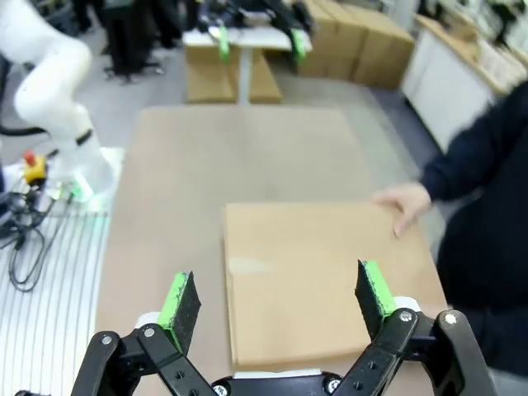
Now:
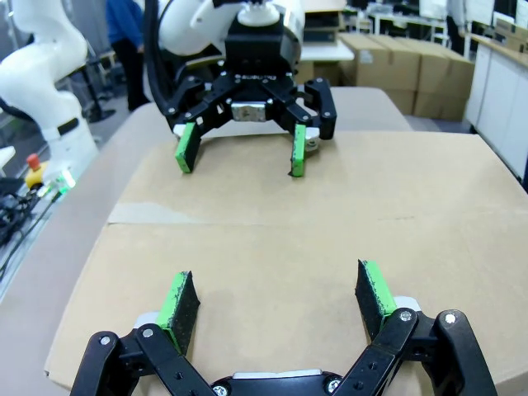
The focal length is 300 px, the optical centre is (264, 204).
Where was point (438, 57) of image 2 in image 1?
[383, 33]
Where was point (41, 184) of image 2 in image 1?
[42, 180]
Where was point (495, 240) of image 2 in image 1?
[403, 272]
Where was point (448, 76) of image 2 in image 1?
[389, 51]
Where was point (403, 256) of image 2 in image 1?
hidden
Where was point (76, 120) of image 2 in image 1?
[90, 130]
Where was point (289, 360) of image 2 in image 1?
[335, 323]
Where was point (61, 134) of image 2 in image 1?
[78, 145]
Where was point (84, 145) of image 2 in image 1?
[95, 151]
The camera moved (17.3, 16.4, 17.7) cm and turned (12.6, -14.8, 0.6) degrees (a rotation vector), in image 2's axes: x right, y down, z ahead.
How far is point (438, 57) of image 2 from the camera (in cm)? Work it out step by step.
In image 1: (383, 33)
Lens distortion: too large to triangulate
Estimated depth: about 192.8 cm
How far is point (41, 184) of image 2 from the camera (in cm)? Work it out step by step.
In image 1: (42, 180)
Lens distortion: too large to triangulate
Estimated depth: about 67.9 cm
